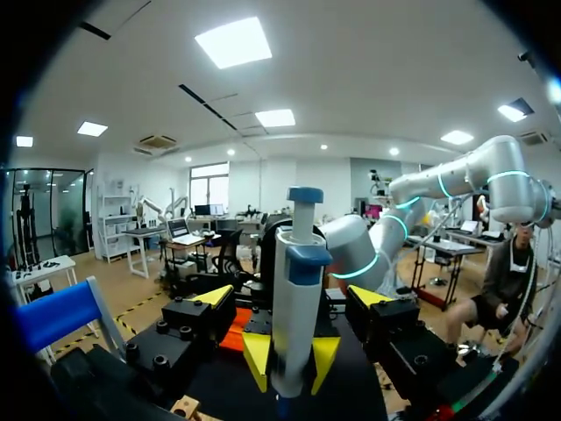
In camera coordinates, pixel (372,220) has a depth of 4.4 m.
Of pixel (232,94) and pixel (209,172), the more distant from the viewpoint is pixel (209,172).
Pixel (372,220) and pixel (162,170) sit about 6.2 m from each other.
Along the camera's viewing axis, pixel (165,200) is 4.9 m out.
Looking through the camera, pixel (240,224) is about 3.9 m away.
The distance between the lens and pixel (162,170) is 4.7 m.
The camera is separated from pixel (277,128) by 3.4 m.
